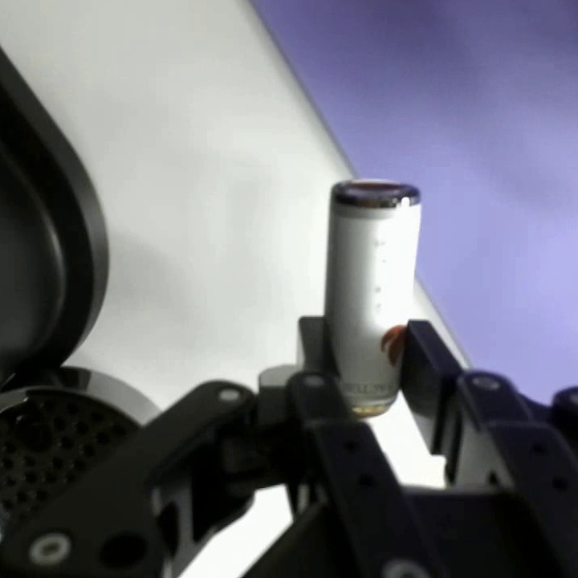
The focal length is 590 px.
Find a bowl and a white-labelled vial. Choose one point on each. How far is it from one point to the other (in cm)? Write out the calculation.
Bowl: pixel (45, 449), depth ≈ 22.5 cm
White-labelled vial: pixel (373, 264), depth ≈ 14.5 cm
Gap in the image plane ≈ 12.9 cm
Depth gap = 22.5 - 14.5 = 8.0 cm
Straight-line distance = sqrt(gap in the image plane^2 + depth gap^2) = sqrt(12.9^2 + 8.0^2) = 15.2 cm
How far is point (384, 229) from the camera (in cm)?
14.2
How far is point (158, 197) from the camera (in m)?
0.208
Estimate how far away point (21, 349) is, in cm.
20.6
